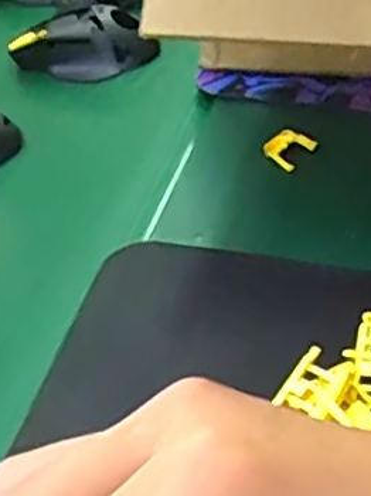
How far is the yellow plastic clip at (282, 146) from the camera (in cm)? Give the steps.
Endpoints: (274, 163), (305, 134)
Physical size ≈ 2.6 cm
Size in pixels = √((305 - 274)² + (163 - 134)²) = 42 px
Focal length ≈ 800 px
Distance = focal length · physical size / size in pixels = 800 · 2.6 / 42 = 49.5 cm
